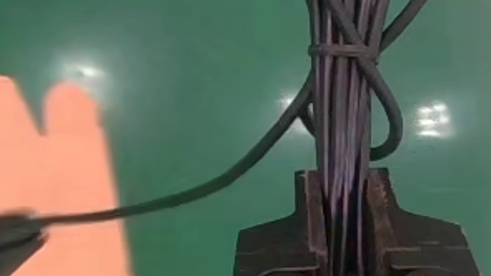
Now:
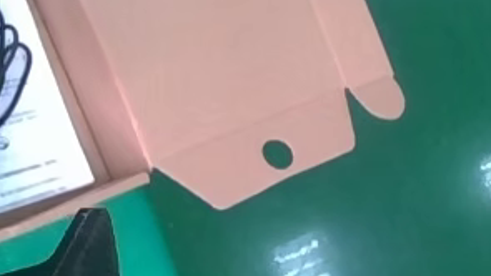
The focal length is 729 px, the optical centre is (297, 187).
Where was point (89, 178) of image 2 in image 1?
out of view
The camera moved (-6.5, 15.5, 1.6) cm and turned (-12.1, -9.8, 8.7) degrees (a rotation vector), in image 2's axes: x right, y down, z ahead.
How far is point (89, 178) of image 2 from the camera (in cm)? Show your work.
Match in image 1: out of view, so can't triangulate
Depth by eye ≈ 49.2 cm
